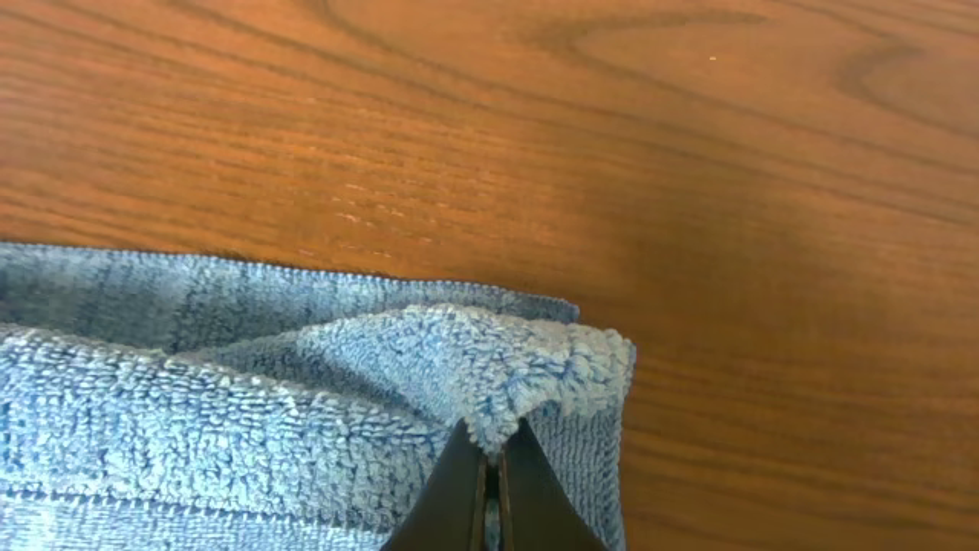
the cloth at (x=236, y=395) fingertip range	7.4 centimeters
